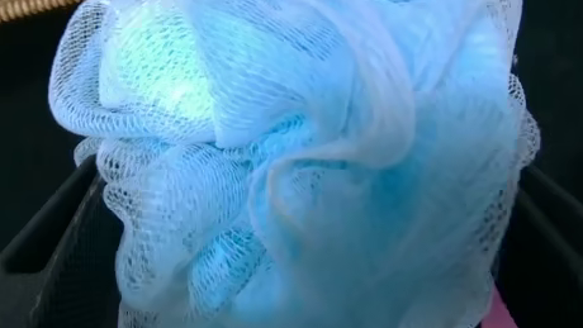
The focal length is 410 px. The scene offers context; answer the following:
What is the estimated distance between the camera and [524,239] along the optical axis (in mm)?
90

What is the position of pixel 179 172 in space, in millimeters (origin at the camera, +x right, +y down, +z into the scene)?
(-22, 2, 78)

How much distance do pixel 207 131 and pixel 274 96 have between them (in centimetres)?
1.5

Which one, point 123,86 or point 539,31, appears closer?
point 123,86

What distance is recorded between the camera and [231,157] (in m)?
0.08

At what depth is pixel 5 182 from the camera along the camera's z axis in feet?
0.52

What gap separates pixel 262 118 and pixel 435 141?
0.03 meters

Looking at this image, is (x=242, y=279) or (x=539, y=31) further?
(x=539, y=31)

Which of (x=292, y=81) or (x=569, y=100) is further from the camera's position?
(x=569, y=100)

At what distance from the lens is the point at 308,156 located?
7.4 cm

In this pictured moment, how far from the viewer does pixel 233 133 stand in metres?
0.08

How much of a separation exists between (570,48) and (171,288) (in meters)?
0.20

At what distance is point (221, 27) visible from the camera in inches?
2.84

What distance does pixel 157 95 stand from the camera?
0.249ft

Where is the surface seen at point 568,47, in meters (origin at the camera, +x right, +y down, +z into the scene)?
(0.123, -0.052, 0.191)

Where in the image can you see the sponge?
[301, 143]

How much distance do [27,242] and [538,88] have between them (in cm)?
20.3

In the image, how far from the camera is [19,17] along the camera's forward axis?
0.500ft
